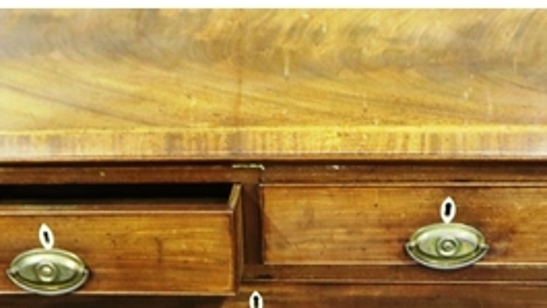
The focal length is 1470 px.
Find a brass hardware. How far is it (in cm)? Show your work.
Location: (48, 271)
Edge pixels: (9, 269), (89, 273)
Size in the image = √((89 - 9)² + (273 - 269)²) = 80 px
True size ≈ 9.3 cm
Distance = focal length × true size / size in the image = 1470 × 9.3 / 80 = 170.9 cm
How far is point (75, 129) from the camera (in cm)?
170.5
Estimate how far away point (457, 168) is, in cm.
167.4
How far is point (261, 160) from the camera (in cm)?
168.2
